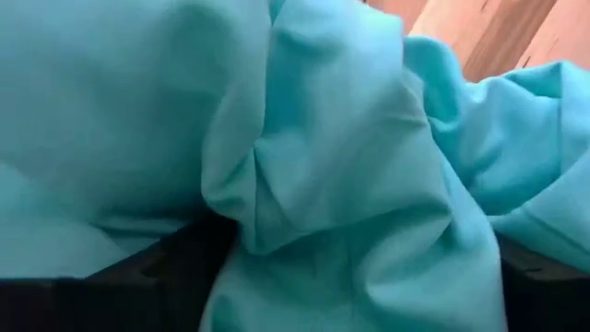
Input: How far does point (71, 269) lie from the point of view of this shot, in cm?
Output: roughly 7.7 cm
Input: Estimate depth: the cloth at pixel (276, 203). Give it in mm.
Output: roughly 71 mm
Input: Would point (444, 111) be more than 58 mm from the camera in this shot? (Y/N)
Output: Y
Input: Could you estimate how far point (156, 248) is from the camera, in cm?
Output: roughly 7.0 cm
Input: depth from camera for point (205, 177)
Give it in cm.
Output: roughly 7.0 cm
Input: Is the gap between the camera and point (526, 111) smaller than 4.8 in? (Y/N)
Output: Y
